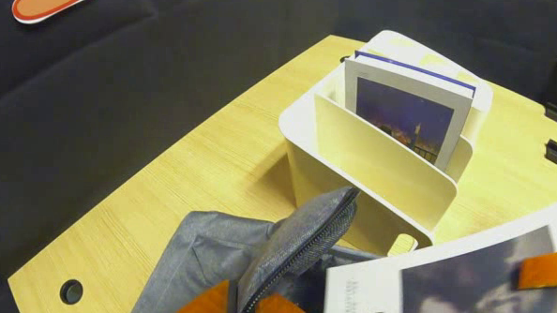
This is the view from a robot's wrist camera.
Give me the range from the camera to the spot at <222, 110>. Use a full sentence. Relative to the camera, the spot at <222, 110> sits at a depth of 69.7 centimeters.
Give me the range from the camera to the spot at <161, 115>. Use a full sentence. Relative to the camera, the spot at <161, 115> sits at a depth of 55.3 centimeters.
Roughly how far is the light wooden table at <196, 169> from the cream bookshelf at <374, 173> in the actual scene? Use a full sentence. The real-world distance between the light wooden table at <196, 169> and the cream bookshelf at <374, 173> is approximately 33.9 centimeters.
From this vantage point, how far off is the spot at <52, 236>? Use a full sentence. From the lens, the spot at <52, 236> is about 46.8 centimeters away.
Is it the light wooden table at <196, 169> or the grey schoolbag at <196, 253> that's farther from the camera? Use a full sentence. Of the light wooden table at <196, 169> and the grey schoolbag at <196, 253>, the more distant from the viewpoint is the light wooden table.
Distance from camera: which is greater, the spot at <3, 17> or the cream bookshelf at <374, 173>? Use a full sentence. Comparing how far the spot at <3, 17> and the cream bookshelf at <374, 173> are from the camera, the farther is the cream bookshelf at <374, 173>.
